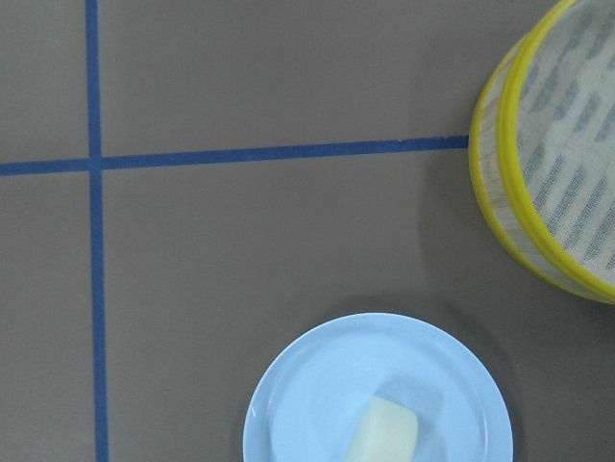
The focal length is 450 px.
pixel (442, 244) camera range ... 0.331 m
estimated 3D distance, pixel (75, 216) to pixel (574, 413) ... 0.400 m
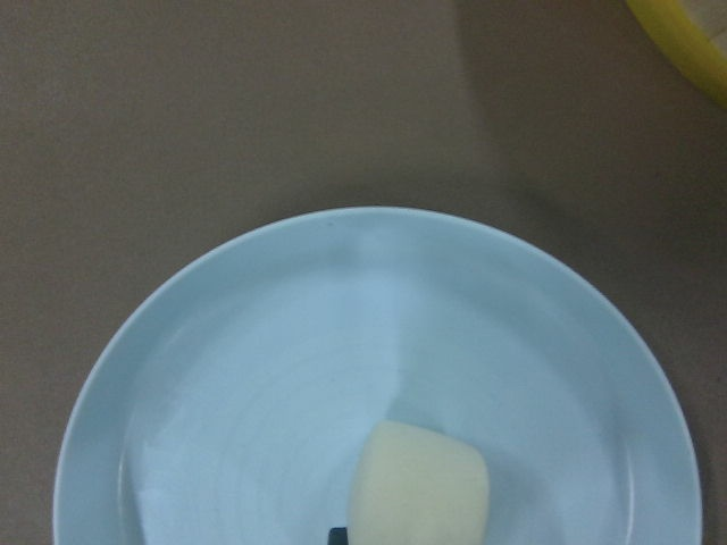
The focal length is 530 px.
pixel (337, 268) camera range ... 0.161 m
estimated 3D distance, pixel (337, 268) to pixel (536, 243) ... 0.063 m
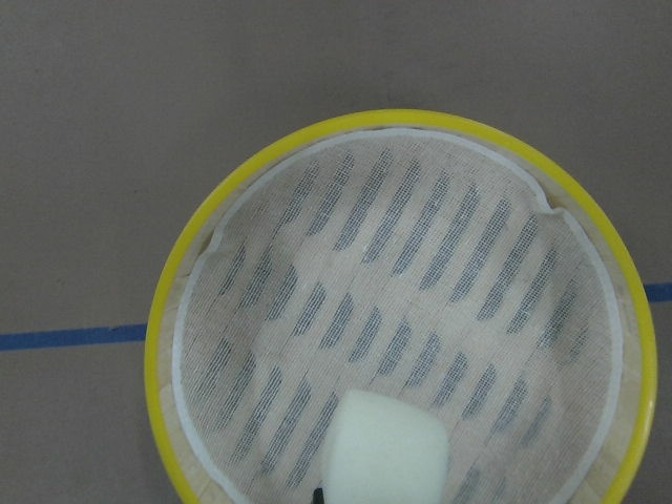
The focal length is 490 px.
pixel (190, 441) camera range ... 0.239 m
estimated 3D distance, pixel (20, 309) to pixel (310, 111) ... 0.211 m
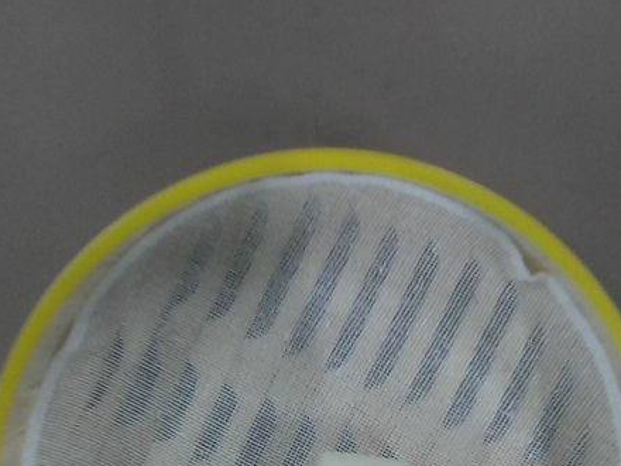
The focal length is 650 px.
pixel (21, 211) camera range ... 0.278 m
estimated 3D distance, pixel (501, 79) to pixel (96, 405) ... 0.202 m
